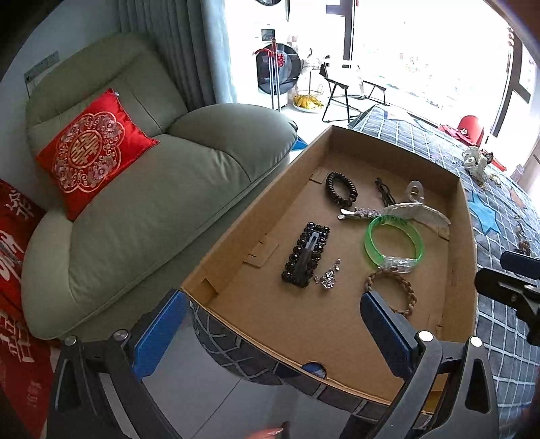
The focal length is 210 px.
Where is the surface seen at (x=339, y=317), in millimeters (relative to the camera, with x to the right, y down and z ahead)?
(62, 80, 174)

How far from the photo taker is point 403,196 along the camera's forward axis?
0.878ft

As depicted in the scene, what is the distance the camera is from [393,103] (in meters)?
1.61

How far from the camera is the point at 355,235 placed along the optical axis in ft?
0.76

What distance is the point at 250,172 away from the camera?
0.50 meters

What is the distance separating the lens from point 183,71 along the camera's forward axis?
662 mm

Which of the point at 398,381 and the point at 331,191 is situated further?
the point at 331,191

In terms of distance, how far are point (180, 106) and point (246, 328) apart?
972 millimetres

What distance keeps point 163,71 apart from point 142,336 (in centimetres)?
106.6

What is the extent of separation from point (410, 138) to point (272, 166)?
370 millimetres

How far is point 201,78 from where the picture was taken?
0.68m

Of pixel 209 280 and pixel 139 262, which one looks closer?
pixel 209 280

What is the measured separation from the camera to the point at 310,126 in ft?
5.17

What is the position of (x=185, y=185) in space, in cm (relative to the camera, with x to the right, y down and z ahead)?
(-19.7, -10.3, 43.4)

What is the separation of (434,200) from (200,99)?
0.95m

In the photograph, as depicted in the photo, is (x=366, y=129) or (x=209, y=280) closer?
(x=209, y=280)

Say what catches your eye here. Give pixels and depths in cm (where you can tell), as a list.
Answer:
- shallow cardboard box [469, 256]
- black beaded clip [306, 255]: 20.9 cm
- black bead bracelet [340, 189]
- small silver charm [327, 278]: 19.5 cm
- green bangle [393, 243]
- green sofa [169, 189]: 42.9 cm

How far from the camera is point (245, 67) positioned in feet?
2.63
